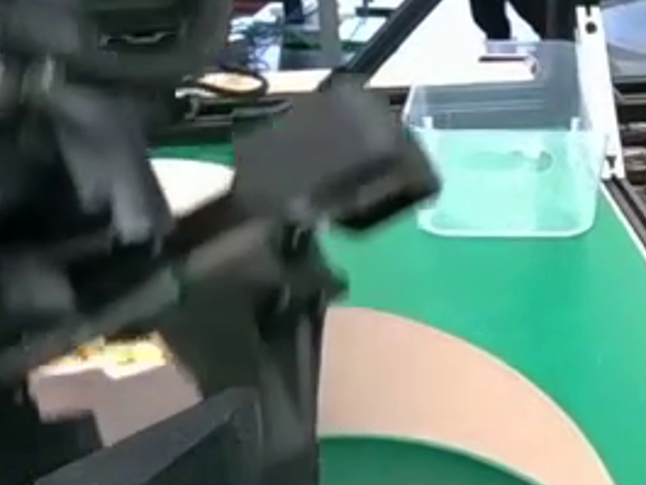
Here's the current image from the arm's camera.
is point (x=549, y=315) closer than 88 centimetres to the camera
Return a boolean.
true
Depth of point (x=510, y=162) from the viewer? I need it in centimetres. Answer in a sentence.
Point (x=510, y=162) sits 51 centimetres from the camera.
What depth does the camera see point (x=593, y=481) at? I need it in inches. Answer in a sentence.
Point (x=593, y=481) is at a depth of 13 inches.
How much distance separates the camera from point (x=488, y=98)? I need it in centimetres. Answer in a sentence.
From the viewpoint of this photo, point (x=488, y=98) is 69 centimetres away.
